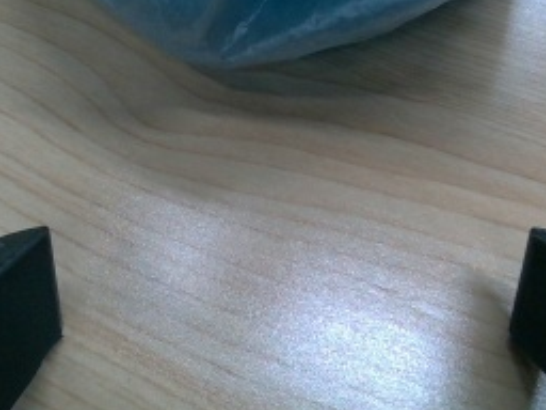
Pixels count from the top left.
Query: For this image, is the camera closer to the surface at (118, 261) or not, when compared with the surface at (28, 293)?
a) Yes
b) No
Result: b) No
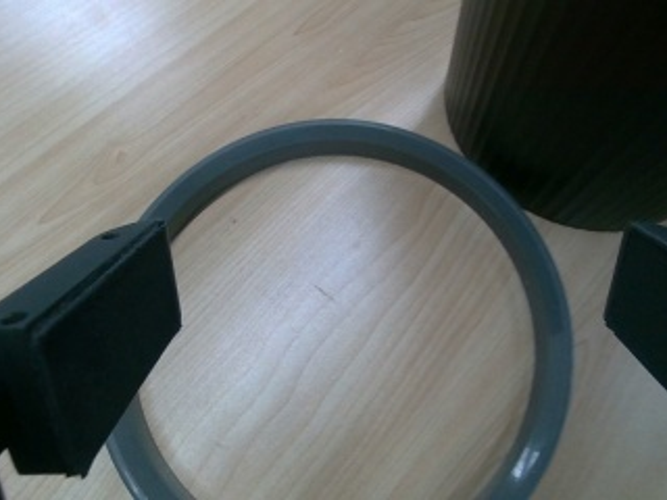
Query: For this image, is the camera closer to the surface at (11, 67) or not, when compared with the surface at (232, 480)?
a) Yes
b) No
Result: b) No
